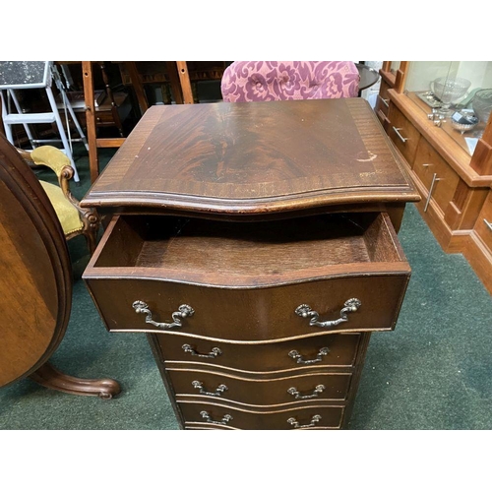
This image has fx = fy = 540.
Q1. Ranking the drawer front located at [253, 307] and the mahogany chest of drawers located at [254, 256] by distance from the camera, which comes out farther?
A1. The mahogany chest of drawers is deeper.

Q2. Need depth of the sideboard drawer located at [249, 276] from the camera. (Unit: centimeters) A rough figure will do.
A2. 74 cm from the camera.

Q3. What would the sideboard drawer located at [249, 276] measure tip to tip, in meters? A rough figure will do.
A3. It's 0.47 m long.

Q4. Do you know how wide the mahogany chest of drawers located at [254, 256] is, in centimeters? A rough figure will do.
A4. I'd estimate 50 cm.

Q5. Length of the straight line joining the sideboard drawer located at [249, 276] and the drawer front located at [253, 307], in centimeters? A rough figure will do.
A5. Straight line: 4 cm.

